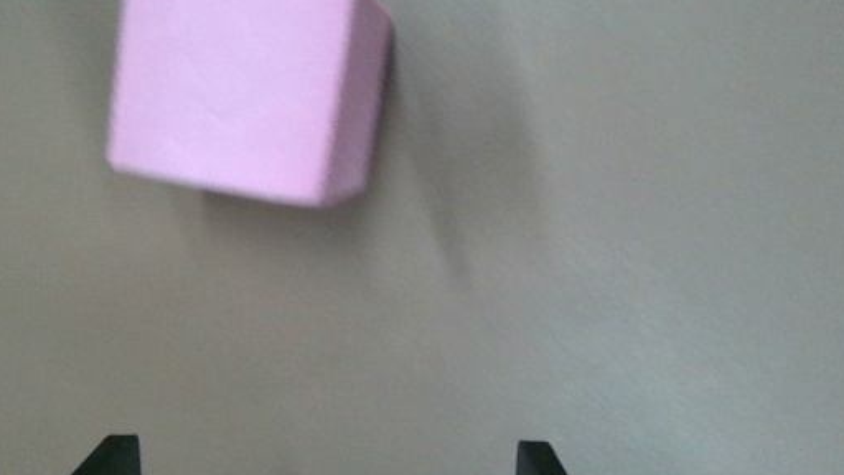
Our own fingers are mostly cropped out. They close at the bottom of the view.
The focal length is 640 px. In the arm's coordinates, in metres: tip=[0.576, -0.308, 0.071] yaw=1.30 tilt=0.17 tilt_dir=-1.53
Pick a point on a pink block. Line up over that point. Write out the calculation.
Pink block: pixel (241, 76)
Where the gripper would land: (375, 367)
Offset right in the picture ~ -0.026 m
Offset up in the picture ~ 0.102 m
Picture right, in the arm's axes = (cos(yaw), sin(yaw)) = (cos(1.30), sin(1.30)) = (0.267, 0.964)
Picture up, in the arm's axes = (-sin(yaw), cos(yaw)) = (-0.964, 0.267)
Move = offset right * picture right + offset up * picture up = -0.026 * (0.267, 0.964) + 0.102 * (-0.964, 0.267) = (-0.105, 0.002) m
New position = tip + move = (0.576, -0.308) + (-0.105, 0.002) = (0.471, -0.306) m
Length of the move = sqrt((-0.105)**2 + 0.002**2) = 0.105 m
Lined up before moving (within 0.02 m)? 0.105 >= 0.02, so no
